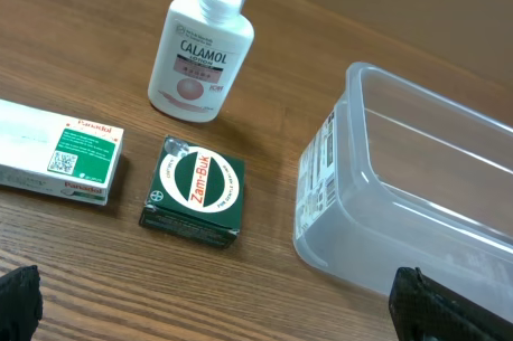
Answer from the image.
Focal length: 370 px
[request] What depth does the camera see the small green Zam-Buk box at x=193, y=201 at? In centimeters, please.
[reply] It's 23.0 centimeters away.
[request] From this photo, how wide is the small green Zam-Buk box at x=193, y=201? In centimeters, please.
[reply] Just about 6.1 centimeters.
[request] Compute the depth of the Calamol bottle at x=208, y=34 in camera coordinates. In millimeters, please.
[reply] The Calamol bottle at x=208, y=34 sits about 244 millimeters away.
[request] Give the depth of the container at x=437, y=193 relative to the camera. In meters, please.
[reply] It's roughly 0.336 meters from the lens.
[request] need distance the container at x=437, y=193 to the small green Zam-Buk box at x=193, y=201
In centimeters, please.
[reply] Looks like 24.4 centimeters.
